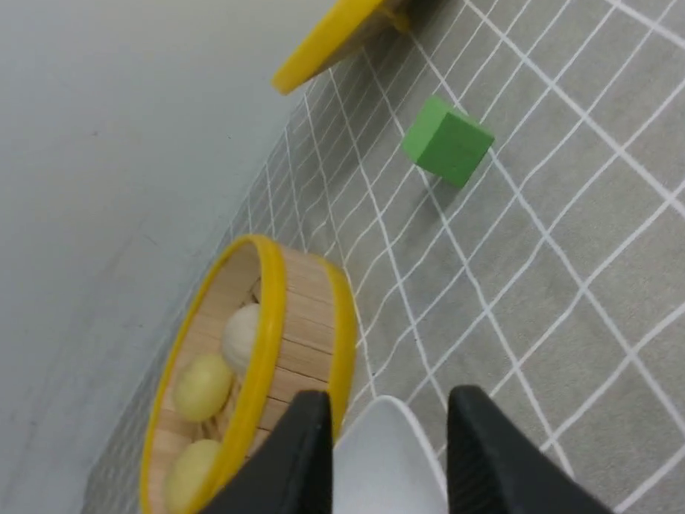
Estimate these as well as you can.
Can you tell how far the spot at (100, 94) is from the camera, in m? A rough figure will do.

0.80 m

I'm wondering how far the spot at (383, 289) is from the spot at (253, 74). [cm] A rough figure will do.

45 cm

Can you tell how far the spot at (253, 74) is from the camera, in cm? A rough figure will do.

80 cm

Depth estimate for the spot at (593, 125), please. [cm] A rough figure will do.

32 cm

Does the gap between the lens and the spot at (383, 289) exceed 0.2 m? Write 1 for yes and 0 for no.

1

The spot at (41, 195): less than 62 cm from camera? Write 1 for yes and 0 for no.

0

